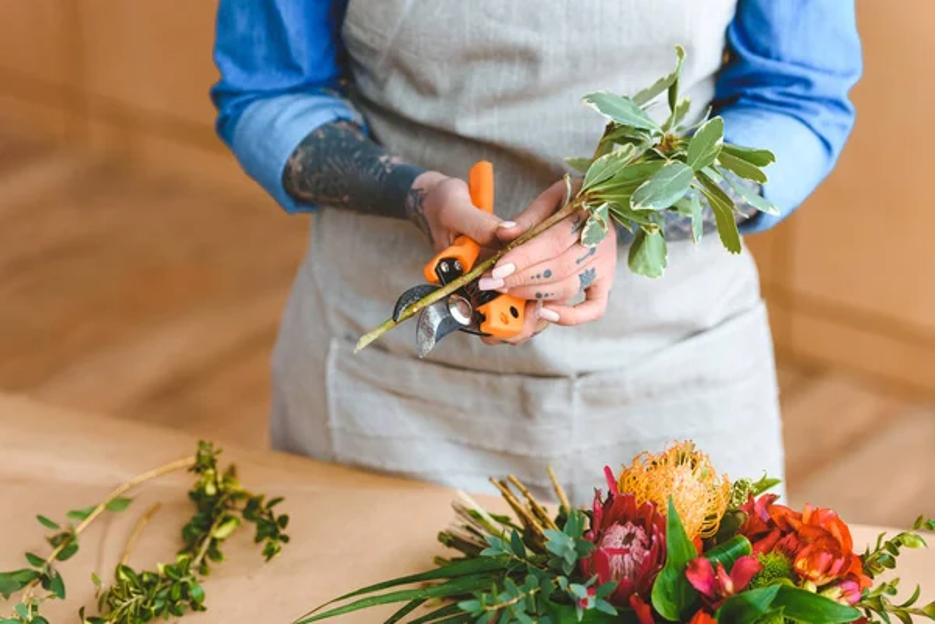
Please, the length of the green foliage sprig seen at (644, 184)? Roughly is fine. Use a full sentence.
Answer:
At full length, the green foliage sprig seen at (644, 184) measures close to 0.3 m.
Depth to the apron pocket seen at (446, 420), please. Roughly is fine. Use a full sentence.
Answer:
The apron pocket seen at (446, 420) has a depth from the camera of 1.9 m.
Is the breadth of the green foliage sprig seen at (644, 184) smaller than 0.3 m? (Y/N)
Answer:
Y.
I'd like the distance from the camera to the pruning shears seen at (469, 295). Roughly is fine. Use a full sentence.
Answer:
The depth at the pruning shears seen at (469, 295) is 1.5 m.
